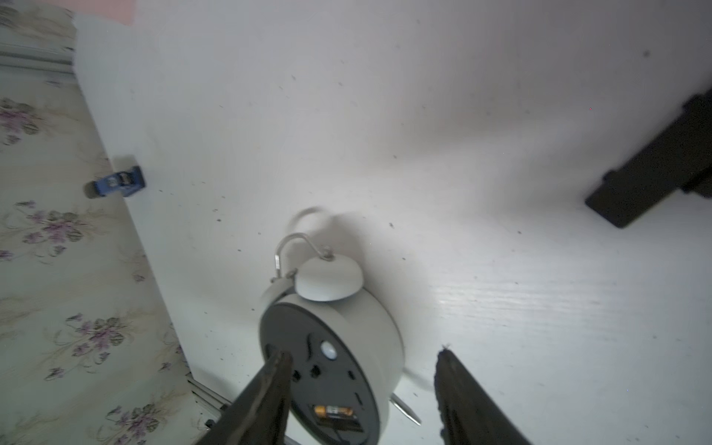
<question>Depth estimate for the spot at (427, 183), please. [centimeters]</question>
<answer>I'd estimate 14.9 centimeters.</answer>
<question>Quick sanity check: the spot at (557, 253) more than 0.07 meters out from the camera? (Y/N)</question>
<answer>Y</answer>
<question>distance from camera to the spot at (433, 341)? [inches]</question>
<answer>It's 6.9 inches away.</answer>
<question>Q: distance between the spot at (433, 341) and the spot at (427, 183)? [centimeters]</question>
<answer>That's roughly 10.4 centimeters.</answer>
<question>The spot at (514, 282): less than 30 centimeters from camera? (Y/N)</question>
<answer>Y</answer>
